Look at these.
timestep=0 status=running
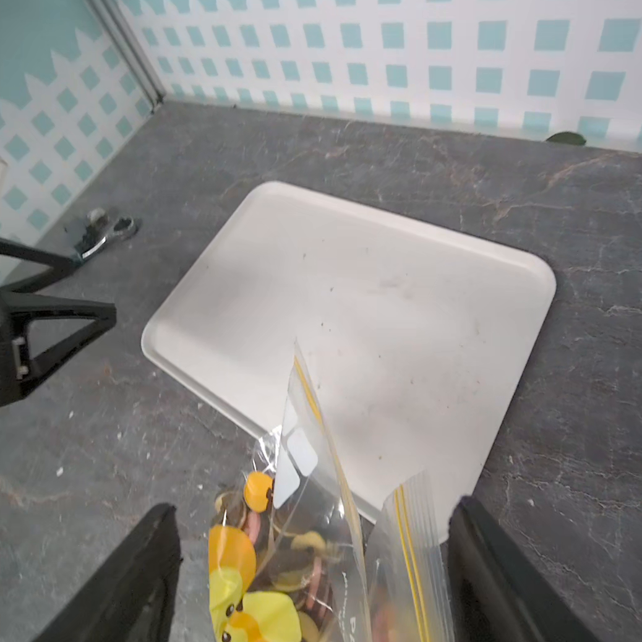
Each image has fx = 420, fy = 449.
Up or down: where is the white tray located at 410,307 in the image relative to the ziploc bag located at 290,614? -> up
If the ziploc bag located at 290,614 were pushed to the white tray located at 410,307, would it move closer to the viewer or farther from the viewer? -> farther
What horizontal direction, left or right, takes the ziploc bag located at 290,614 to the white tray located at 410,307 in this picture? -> right
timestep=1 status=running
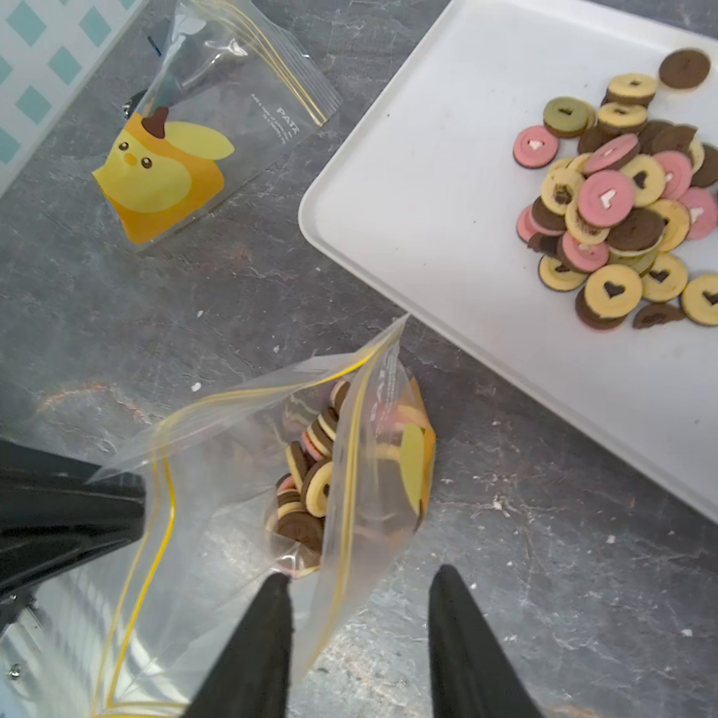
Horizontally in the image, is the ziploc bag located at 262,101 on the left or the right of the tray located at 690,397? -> left
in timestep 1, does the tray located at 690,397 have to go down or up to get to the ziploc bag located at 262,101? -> up
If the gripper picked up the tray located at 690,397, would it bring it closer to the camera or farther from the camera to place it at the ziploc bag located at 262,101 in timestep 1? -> farther
